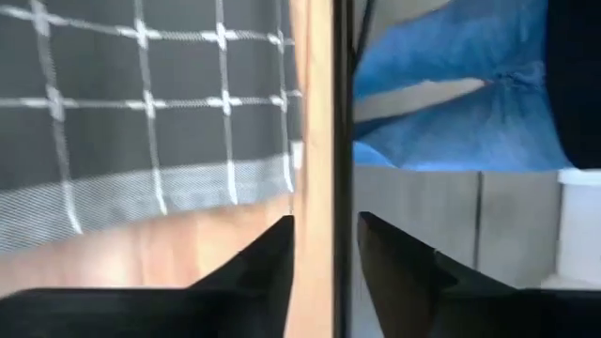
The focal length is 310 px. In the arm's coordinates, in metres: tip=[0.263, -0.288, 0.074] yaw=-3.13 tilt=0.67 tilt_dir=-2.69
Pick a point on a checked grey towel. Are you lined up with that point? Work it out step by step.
Checked grey towel: pixel (151, 94)
Going straight down, the gripper lands at: (238, 195)
Gap right in the picture ≈ -0.044 m
Gap up in the picture ≈ 0.053 m
Picture right, in the arm's axes = (cos(yaw), sin(yaw)) = (cos(-3.13), sin(-3.13)) = (-1.000, -0.012)
Picture up, in the arm's axes = (-sin(yaw), cos(yaw)) = (0.012, -1.000)
Move = gap right * picture right + gap up * picture up = -0.044 * (-1.000, -0.012) + 0.053 * (0.012, -1.000) = (0.045, -0.052) m
New position = tip + move = (0.263, -0.288) + (0.045, -0.052) = (0.308, -0.340) m
Length of the move = sqrt(0.045^2 + (-0.052)^2) = 0.069 m
Lined up (within 0.02 m)? 0.069 >= 0.02, so no
